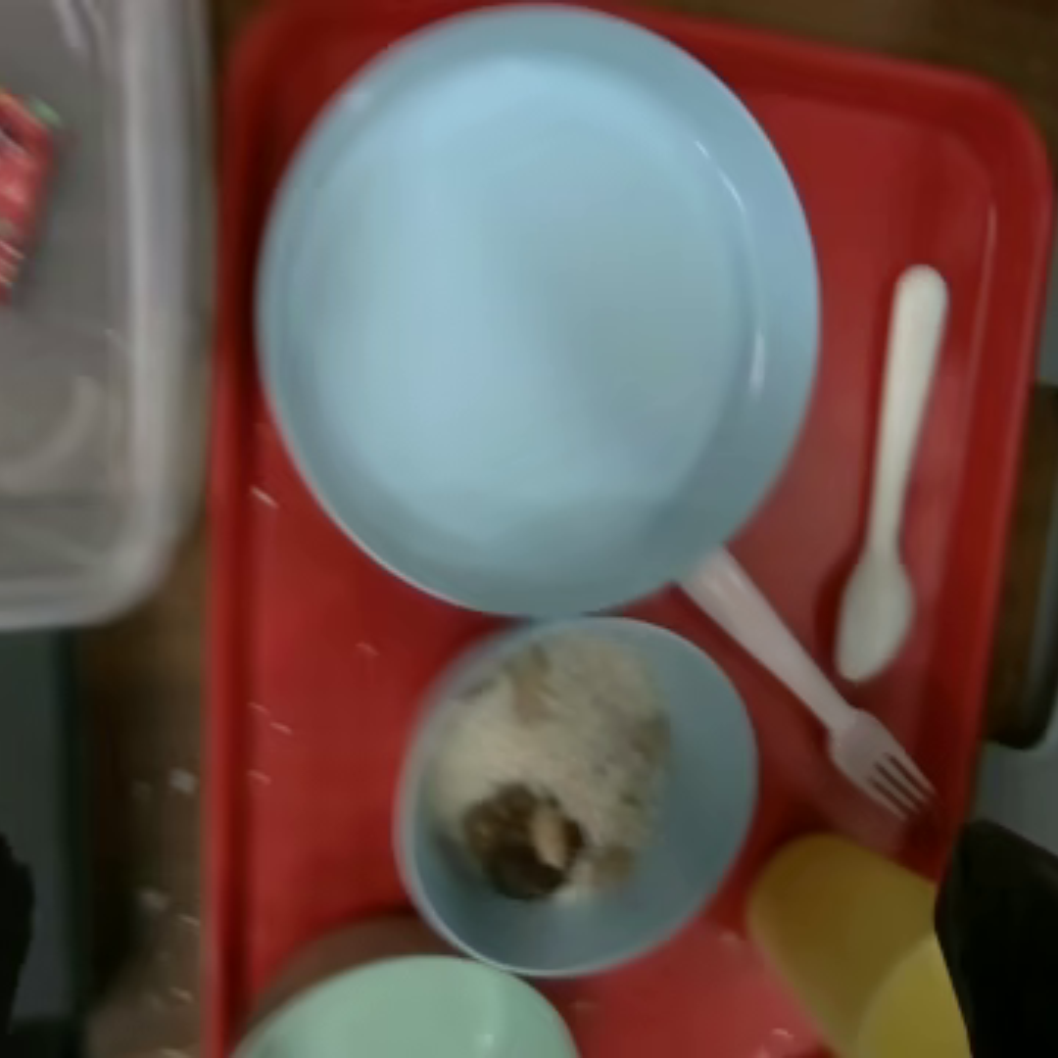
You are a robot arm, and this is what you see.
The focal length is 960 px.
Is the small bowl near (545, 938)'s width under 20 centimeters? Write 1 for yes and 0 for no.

1

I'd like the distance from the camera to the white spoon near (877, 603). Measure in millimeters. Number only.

365

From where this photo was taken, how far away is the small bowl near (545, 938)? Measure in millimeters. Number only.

315

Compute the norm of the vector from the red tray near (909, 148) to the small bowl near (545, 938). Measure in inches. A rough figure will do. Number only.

12

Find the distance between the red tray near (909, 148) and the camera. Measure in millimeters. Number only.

344

